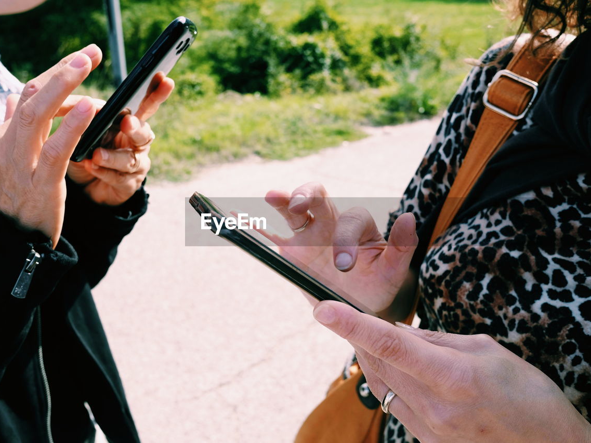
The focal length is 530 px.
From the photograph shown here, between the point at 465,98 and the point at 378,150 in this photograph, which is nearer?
the point at 465,98

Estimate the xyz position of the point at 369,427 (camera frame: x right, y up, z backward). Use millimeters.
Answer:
(190, -529, -1360)

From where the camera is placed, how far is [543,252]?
3.59ft

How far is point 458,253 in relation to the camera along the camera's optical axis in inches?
46.0

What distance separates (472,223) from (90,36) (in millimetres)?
8500

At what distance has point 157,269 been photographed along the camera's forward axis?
11.4 ft

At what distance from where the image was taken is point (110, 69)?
7.39 m

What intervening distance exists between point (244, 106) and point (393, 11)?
10.1 meters

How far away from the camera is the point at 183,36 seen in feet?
3.70

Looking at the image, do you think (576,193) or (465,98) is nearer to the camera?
(576,193)

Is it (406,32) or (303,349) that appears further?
(406,32)

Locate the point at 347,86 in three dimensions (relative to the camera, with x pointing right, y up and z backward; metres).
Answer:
(0.75, 1.96, -7.65)

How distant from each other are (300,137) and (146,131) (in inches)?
169

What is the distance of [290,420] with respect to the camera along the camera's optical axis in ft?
8.16

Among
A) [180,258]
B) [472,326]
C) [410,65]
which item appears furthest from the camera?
[410,65]

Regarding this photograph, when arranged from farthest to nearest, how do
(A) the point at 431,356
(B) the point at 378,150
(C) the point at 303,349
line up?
(B) the point at 378,150, (C) the point at 303,349, (A) the point at 431,356

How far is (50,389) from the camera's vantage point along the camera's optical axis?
1362mm

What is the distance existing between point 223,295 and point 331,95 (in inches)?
183

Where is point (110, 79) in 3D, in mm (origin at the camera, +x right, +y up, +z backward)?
(-2511, 1931, -7122)

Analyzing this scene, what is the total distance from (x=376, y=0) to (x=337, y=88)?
1166 centimetres

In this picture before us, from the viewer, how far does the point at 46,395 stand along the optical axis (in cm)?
124

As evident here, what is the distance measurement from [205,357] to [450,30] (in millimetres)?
12050

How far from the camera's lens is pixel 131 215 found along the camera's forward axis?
1.43 metres
